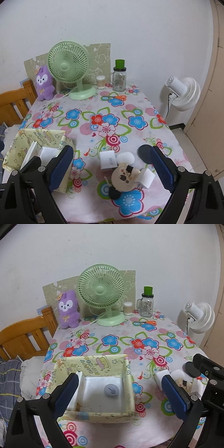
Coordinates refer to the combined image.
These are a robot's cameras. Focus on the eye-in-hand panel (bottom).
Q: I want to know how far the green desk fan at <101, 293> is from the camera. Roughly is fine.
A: 430mm
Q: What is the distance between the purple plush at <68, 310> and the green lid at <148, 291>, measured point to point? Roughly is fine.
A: 462mm
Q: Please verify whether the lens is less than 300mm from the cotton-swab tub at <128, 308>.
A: no
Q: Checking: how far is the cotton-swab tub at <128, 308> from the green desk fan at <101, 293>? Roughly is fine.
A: 263mm
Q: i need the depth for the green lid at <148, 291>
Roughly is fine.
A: 539mm
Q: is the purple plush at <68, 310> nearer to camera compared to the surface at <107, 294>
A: no
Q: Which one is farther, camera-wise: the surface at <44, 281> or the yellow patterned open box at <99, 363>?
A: the surface at <44, 281>
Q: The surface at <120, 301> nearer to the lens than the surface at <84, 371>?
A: no
